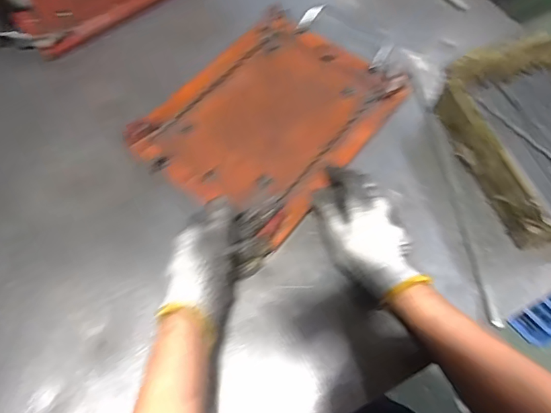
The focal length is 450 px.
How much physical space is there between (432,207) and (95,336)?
15.97 inches

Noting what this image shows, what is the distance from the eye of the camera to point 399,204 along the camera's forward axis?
54.5cm

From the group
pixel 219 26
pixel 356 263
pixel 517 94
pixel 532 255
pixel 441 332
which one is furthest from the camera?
pixel 219 26

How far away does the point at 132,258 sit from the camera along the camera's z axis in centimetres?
50.8

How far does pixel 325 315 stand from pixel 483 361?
0.157m

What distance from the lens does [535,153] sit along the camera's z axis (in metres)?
0.523

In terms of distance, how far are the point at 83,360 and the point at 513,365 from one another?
1.339 feet

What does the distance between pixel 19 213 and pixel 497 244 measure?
0.571 meters

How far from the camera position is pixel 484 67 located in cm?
57.0

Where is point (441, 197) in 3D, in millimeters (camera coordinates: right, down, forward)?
(199, -10, 534)

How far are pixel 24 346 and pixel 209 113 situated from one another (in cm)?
33.9

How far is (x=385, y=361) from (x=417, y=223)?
0.167 metres

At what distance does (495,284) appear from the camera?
19.30 inches

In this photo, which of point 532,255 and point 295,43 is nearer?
point 532,255

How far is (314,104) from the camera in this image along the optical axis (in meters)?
0.599

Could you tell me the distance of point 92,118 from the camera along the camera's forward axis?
2.024 feet

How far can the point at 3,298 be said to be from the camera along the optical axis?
0.491 m

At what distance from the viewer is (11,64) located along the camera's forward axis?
0.670 m

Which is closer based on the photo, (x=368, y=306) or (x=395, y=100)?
(x=368, y=306)

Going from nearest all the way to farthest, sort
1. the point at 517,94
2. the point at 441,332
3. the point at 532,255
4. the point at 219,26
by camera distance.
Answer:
the point at 441,332, the point at 532,255, the point at 517,94, the point at 219,26

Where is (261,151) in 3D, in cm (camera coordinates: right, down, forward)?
(-1.7, -6.8, 55.6)

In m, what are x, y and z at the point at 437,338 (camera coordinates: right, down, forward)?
(0.150, 0.123, 0.413)
